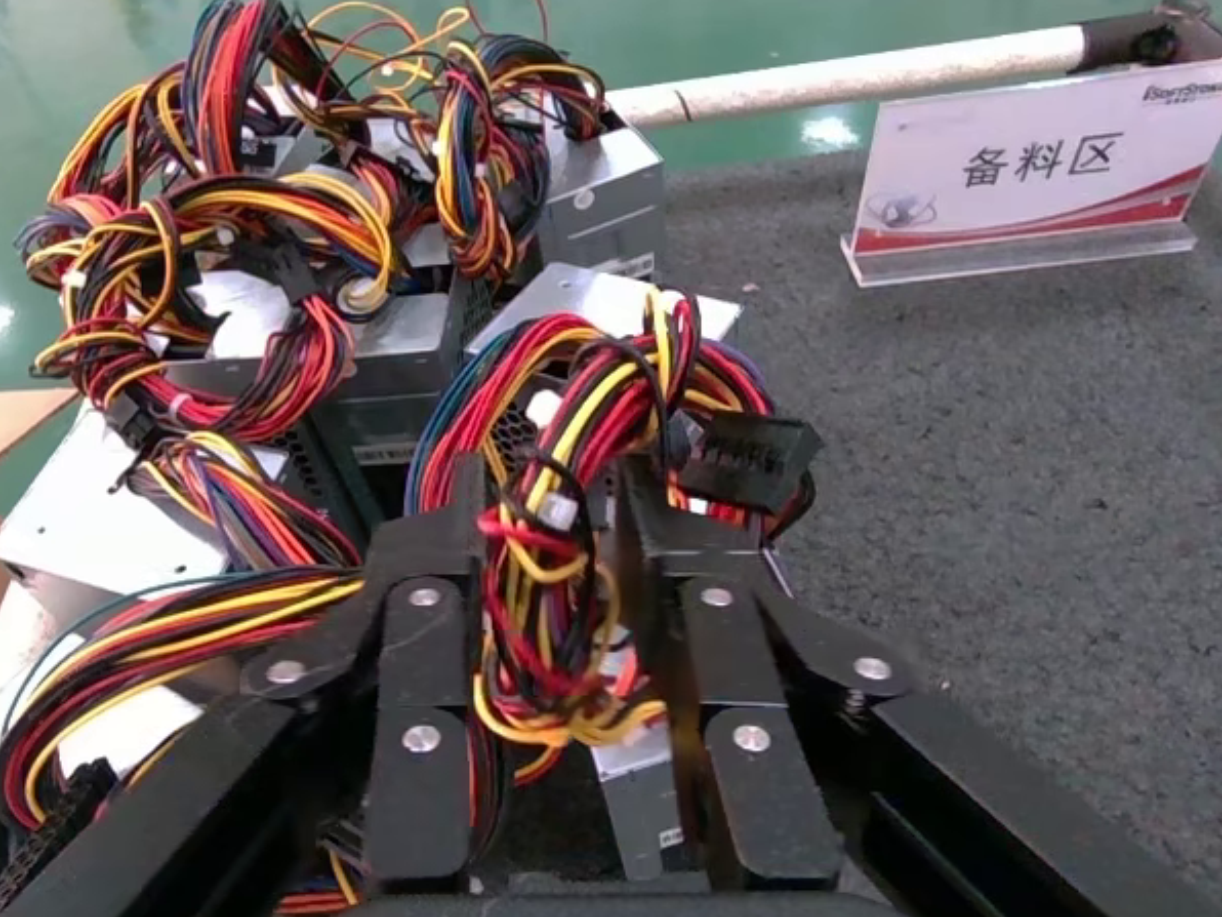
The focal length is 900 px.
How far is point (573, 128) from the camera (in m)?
0.416
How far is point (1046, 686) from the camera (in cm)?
35.9
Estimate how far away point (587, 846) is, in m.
0.342
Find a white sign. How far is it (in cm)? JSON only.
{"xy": [1063, 156], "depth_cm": 50.7}
